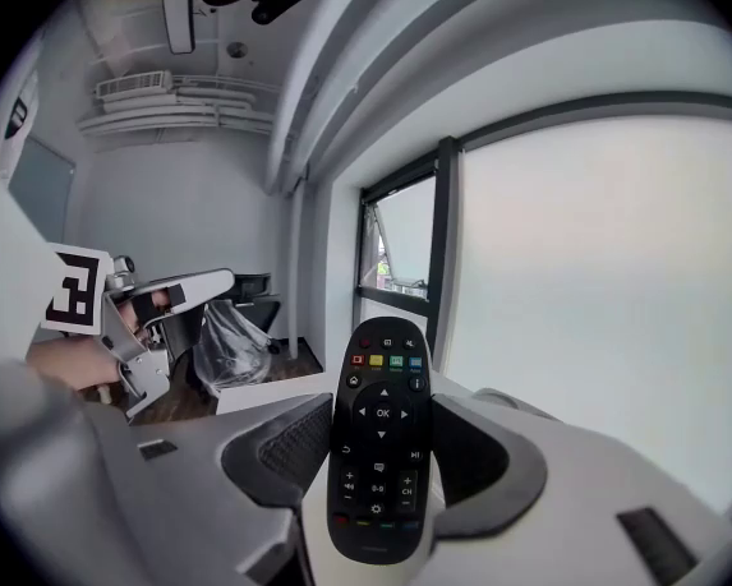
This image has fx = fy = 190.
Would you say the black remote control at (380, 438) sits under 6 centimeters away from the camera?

No.

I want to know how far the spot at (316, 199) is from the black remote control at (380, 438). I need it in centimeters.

Roughly 226.5 centimeters.

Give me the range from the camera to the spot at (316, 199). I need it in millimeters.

Depth: 1990 millimeters.

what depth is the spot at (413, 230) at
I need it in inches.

Its depth is about 51.6 inches.

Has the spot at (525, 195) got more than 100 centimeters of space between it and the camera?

No.

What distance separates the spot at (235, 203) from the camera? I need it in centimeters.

It's 198.5 centimeters away.

